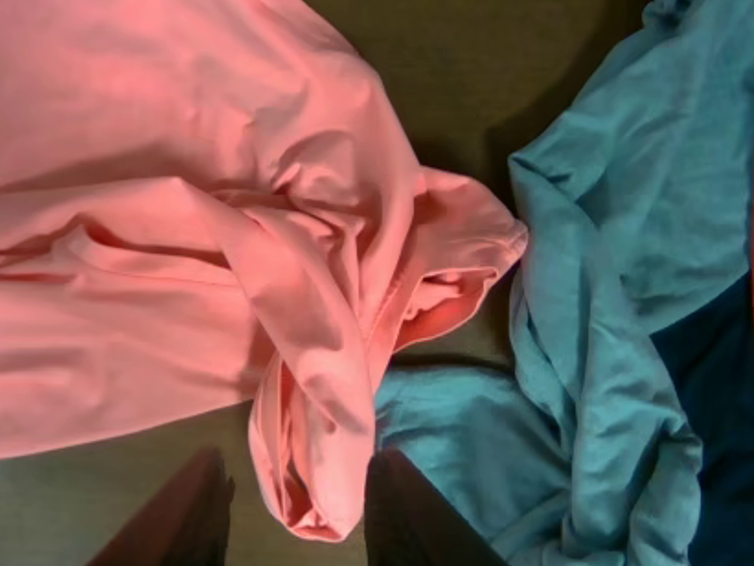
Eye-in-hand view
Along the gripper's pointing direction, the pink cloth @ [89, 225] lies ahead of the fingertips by 9.9 in.
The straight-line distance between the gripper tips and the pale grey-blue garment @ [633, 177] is 11.3 in.
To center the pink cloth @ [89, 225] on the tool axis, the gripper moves 4.8 in left and 2.2 in down.
